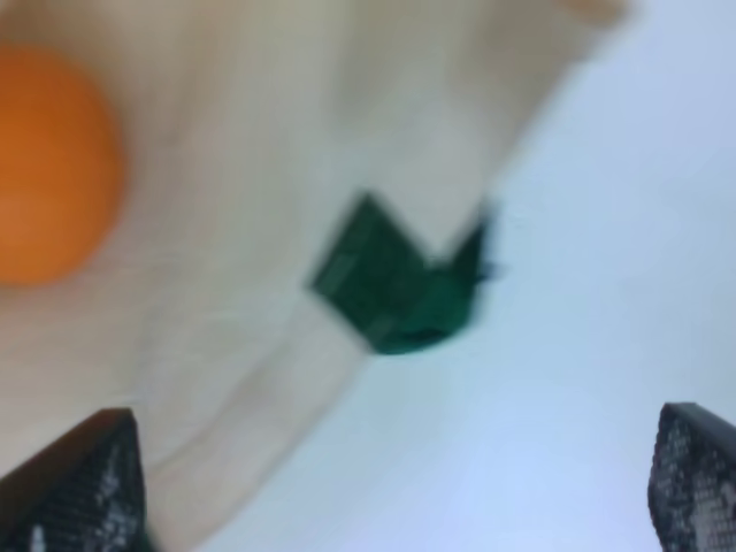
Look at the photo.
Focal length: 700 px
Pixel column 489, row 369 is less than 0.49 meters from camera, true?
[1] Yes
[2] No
1
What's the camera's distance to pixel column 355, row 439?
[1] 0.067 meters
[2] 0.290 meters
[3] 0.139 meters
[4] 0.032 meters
2
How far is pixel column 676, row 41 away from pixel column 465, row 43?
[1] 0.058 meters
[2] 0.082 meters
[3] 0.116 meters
2
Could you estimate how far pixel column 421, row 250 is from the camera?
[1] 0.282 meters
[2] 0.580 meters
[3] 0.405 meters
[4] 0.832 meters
1
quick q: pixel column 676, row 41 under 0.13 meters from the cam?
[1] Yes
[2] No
2
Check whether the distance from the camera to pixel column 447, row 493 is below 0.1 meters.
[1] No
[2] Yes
1
